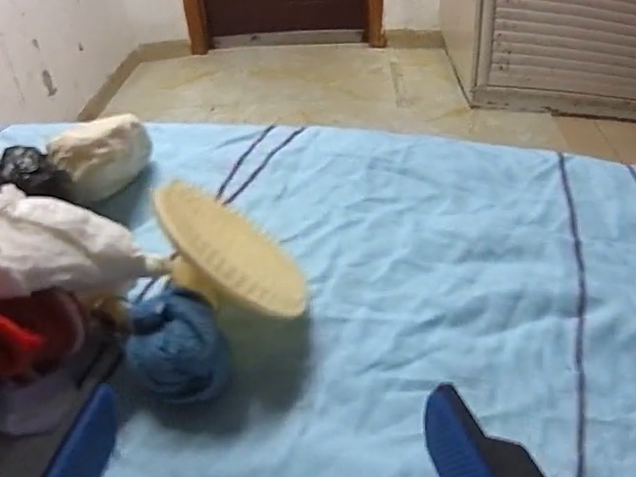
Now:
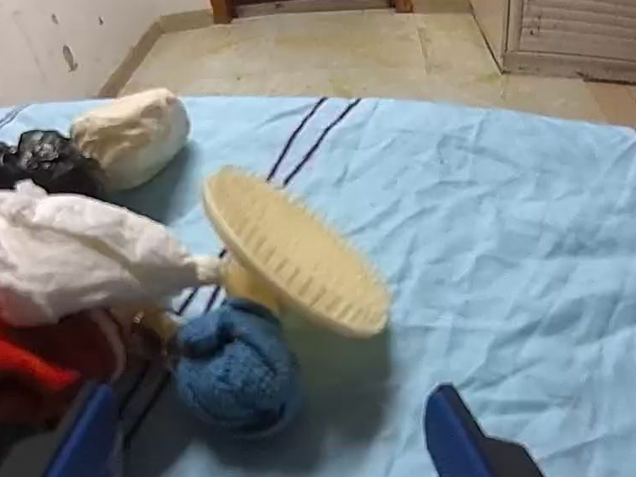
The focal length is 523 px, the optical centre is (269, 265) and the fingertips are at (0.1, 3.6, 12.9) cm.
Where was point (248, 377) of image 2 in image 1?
[182, 347]
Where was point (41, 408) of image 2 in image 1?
[12, 364]
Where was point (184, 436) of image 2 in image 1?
[131, 402]
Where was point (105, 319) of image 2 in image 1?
[69, 300]
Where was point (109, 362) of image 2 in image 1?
[71, 334]
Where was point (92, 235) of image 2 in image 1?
[61, 229]
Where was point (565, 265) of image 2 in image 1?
[473, 268]
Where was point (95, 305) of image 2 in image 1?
[61, 285]
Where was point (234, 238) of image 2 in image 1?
[182, 243]
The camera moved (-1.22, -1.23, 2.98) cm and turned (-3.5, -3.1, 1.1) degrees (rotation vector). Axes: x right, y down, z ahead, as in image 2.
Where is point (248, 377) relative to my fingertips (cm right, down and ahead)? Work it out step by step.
In image 1: (182, 347)
Lens distortion: small
With the camera's turn undone = (182, 347) rotated by (3.5, 3.1, -1.1) degrees = (213, 315)
Parallax in y = 315 - 377 = -62 px
Pixels from centre = 315 - 265 = 50 px
Depth = (focal length * move down - pixels from centre * move ahead) / parallax = (523 * (-1.23) - 50 * 2.98) / (-62) = (-643.29 - 149) / (-62) = -792.29 / (-62) = 12.8 cm
Right of the camera = (x - centre x) * depth / focal length = (248 - 269) * 12.8 / 523 = -0.5 cm
Down from the camera = (y - centre y) * depth / focal length = (377 - 265) * 12.8 / 523 = 2.7 cm
Offset = (right, down, depth) - fingertips = (-0.5, 2.7, 12.8) - (0.1, 3.6, 12.9) = (-0.6, -0.9, -0.1) cm
Would the fingertips close on that exact spot? yes
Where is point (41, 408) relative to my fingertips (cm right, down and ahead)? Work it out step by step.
In image 1: (12, 364)
Lens distortion: noticeable, but triangulation still works here
With the camera's turn undone = (12, 364) rotated by (3.5, 3.1, -1.1) degrees = (50, 334)
Parallax in y = 334 - 408 = -74 px
Pixels from centre = 334 - 265 = 69 px
Depth = (focal length * move down - pixels from centre * move ahead) / parallax = (523 * (-1.23) - 69 * 2.98) / (-74) = (-643.29 - 205.62) / (-74) = -848.91 / (-74) = 11.5 cm
Right of the camera ≈ -5.5 cm
Down from the camera ≈ 3.5 cm
Offset = (right, down, depth) - fingertips = (-5.5, 3.5, 11.5) - (0.1, 3.6, 12.9) = (-5.6, -0.1, -1.4) cm
Would the fingertips close on that exact spot? no
